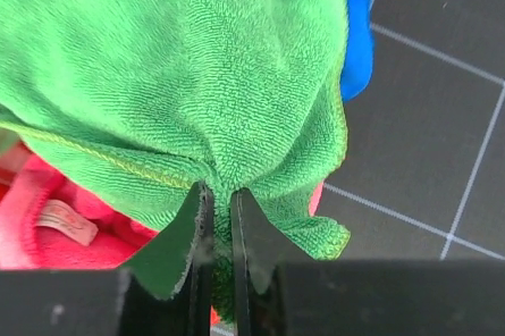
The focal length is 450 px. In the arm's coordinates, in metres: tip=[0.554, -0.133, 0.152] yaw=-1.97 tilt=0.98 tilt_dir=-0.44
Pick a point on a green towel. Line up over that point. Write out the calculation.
Green towel: at (132, 22)
Going straight down, the gripper lands at: (211, 195)
Offset right in the image ≈ -0.031 m
Offset up in the image ≈ 0.062 m
Image right, in the arm's axes = (cos(yaw), sin(yaw)) = (cos(-1.97), sin(-1.97)) = (-0.389, -0.921)
Image up, in the arm's axes = (-sin(yaw), cos(yaw)) = (0.921, -0.389)
Move = offset right * image right + offset up * image up = -0.031 * (-0.389, -0.921) + 0.062 * (0.921, -0.389) = (0.069, 0.004) m
Target = tip + move = (0.554, -0.133) + (0.069, 0.004) = (0.623, -0.129) m
Distance to move = sqrt(0.069^2 + 0.004^2) = 0.069 m
Lined up before the move (within 0.02 m)? 0.069 >= 0.02, so no
